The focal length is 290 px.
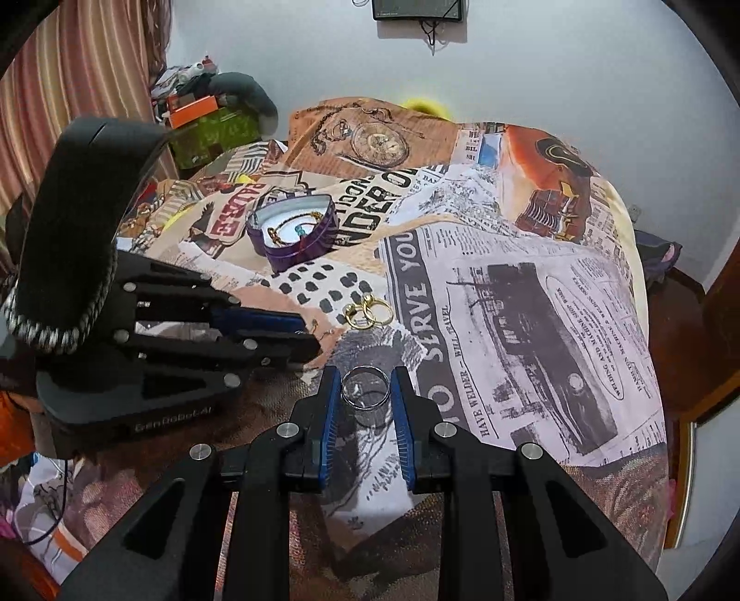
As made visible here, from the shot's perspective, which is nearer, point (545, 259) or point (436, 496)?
point (436, 496)

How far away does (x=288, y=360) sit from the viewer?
0.146m

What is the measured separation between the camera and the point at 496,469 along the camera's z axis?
0.064m

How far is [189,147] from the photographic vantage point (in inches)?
50.33

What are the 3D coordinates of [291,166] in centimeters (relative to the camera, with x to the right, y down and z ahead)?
(-14.6, -29.5, 54.2)

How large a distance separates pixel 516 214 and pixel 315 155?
413mm

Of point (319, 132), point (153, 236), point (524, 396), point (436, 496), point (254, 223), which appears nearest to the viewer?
point (436, 496)

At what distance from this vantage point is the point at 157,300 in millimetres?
122

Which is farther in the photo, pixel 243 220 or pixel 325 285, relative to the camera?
pixel 243 220

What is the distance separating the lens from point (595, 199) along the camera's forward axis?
379 millimetres

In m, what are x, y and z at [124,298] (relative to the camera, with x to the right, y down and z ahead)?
(-0.110, -0.003, 0.100)

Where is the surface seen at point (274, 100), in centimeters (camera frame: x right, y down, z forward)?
(-52.1, -124.8, 135.0)

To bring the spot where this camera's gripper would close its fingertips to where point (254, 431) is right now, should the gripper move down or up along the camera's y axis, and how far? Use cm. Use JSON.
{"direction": "down", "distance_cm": 2.4}

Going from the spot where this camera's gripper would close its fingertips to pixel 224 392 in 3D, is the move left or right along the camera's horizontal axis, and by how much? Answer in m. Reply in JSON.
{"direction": "left", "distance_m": 0.054}

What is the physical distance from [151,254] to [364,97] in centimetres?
65.1

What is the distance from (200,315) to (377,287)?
0.395 ft

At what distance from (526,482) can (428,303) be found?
0.494 feet

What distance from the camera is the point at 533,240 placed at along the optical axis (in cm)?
26.0

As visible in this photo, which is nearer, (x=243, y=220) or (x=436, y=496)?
(x=436, y=496)

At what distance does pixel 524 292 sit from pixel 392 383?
0.537 feet

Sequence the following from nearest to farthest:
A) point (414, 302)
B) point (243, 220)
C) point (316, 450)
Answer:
point (316, 450) < point (414, 302) < point (243, 220)

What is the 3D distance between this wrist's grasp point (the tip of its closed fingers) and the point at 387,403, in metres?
0.021

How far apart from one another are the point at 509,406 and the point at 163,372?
173 millimetres

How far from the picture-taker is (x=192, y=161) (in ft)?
4.479

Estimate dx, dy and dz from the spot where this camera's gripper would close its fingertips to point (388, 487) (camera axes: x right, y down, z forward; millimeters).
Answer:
(11, 43, -24)

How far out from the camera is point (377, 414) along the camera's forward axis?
0.136 meters

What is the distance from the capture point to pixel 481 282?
21.8cm
